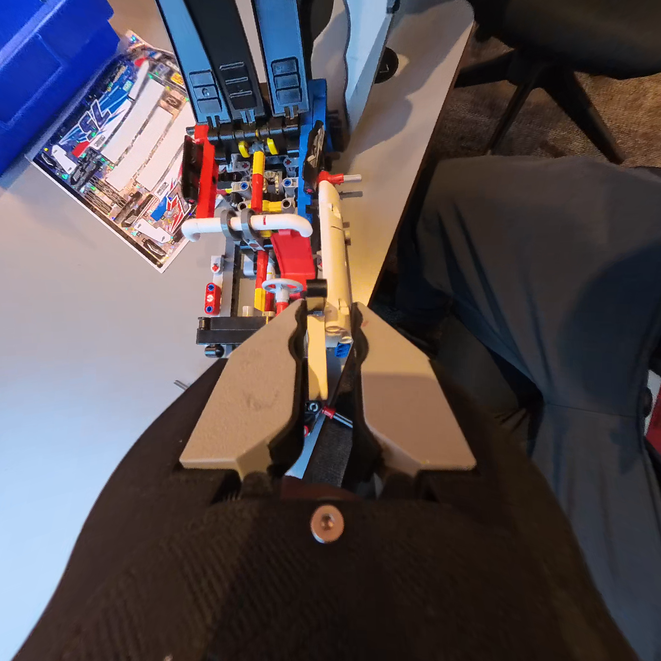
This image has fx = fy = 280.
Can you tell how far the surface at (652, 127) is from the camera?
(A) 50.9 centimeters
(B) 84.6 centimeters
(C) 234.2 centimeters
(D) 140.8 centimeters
B
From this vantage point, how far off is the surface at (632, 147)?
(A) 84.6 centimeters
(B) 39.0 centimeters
A
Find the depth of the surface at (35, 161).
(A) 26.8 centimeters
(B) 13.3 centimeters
A
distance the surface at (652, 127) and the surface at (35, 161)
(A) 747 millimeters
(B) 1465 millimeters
B
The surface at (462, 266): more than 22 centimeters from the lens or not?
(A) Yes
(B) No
A
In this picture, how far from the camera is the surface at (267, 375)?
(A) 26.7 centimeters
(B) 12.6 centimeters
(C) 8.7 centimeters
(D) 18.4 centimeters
C
